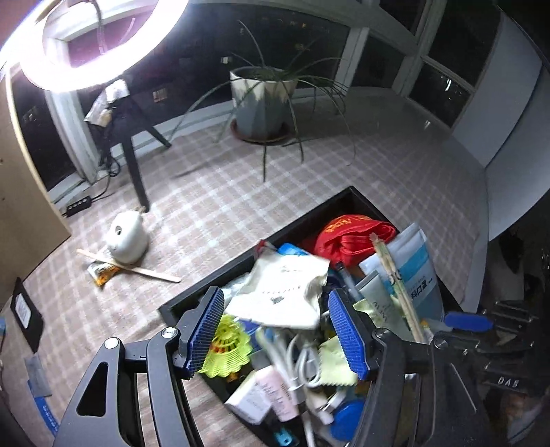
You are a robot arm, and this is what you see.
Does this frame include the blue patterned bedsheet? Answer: No
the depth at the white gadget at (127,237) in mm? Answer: Approximately 226 millimetres
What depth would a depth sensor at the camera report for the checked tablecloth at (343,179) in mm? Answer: Approximately 401 millimetres
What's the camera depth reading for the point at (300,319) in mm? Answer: Approximately 151 millimetres
